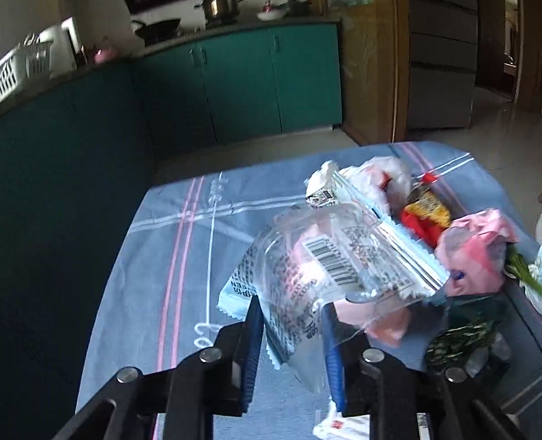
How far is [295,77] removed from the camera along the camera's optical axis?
4.997 ft

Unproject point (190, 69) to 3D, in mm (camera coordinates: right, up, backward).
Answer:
(-482, 880, -1386)

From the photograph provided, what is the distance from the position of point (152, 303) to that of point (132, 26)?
212.9 cm

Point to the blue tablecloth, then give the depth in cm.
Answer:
(176,288), 26.3 cm

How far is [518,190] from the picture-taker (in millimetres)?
1034

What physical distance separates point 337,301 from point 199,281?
0.203 metres

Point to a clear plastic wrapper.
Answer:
[333, 257]

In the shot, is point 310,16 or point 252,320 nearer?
point 252,320

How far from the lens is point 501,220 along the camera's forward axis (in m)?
0.144

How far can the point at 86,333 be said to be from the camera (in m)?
0.644

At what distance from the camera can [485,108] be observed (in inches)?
84.36

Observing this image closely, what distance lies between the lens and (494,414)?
0.123 ft

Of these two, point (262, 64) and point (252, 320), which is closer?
point (252, 320)

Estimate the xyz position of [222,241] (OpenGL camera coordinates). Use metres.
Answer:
(-0.055, -0.024, -0.309)

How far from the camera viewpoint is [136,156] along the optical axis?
1.337 meters

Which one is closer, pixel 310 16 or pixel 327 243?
pixel 327 243

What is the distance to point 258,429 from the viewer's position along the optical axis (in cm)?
14.8

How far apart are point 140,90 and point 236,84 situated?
0.584 metres

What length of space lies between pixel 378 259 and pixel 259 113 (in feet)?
5.519
